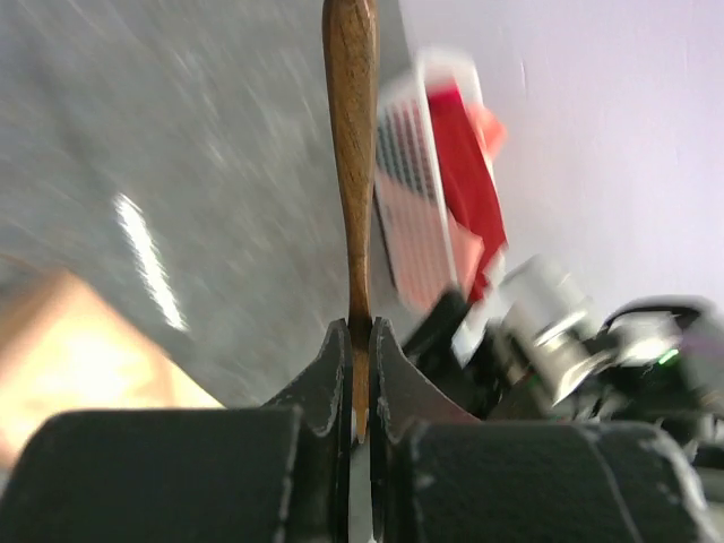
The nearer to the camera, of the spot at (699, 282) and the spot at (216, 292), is the spot at (216, 292).
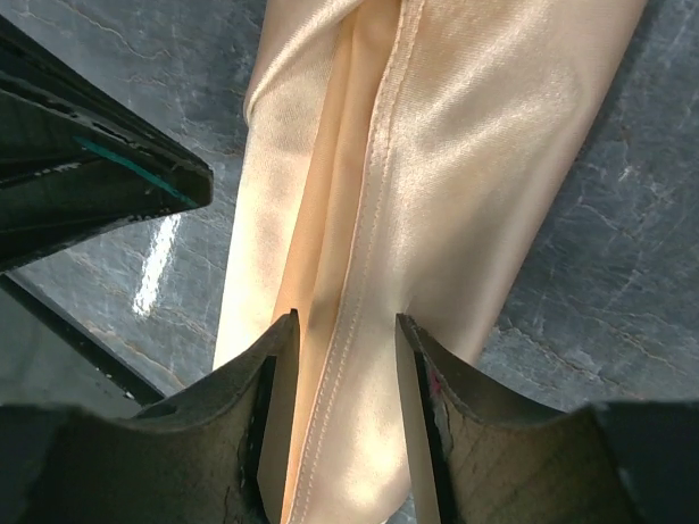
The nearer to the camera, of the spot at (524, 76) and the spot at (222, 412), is the spot at (222, 412).
